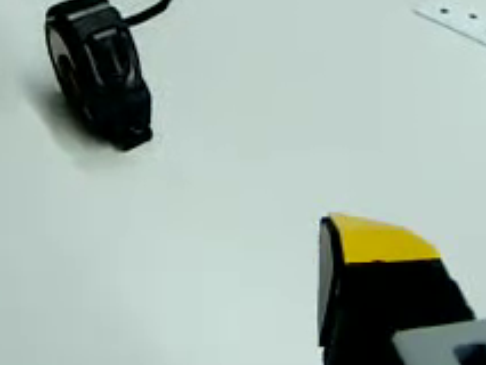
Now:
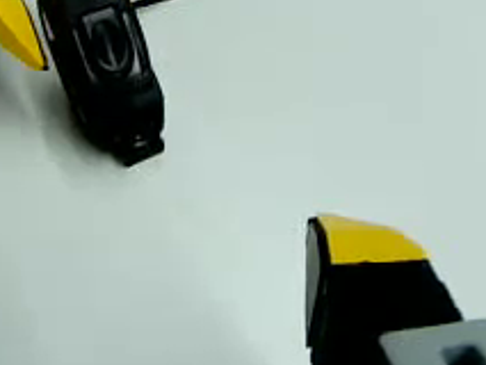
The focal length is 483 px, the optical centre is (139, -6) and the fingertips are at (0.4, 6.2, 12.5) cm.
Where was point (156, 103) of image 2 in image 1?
[145, 101]
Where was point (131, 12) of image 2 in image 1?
[127, 31]
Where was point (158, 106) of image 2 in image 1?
[147, 103]
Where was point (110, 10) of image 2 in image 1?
[113, 30]
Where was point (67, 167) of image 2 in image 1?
[71, 161]
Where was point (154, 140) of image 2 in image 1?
[145, 129]
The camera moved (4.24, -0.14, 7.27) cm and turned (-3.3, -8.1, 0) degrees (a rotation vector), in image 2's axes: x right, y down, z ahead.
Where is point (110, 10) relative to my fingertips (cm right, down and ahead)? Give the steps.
Same point in image 1: (113, 30)
Lens distortion: small
With the camera's turn undone = (113, 30) rotated by (3.3, 8.1, 0) degrees = (181, 2)
Parallax in x = 181 - 110 = 71 px
Pixels from centre = 181 - 139 = 42 px
Depth = (focal length * move right - pixels from centre * move ahead) / parallax = (483 * 4.24 - 42 * 7.27) / 71 = (2047.92 - 305.34) / 71 = 1742.58 / 71 = 24.5 cm
Right of the camera = (x - centre x) * depth / focal length = (110 - 139) * 24.5 / 483 = -1.5 cm
Down from the camera = (y - centre y) * depth / focal length = (10 - (-6)) * 24.5 / 483 = 0.8 cm
From the fingertips = (right, down, depth) - fingertips = (-1.5, 0.8, 24.5) - (0.4, 6.2, 12.5) = (-1.9, -5.4, 12.0) cm
Between the fingers? no
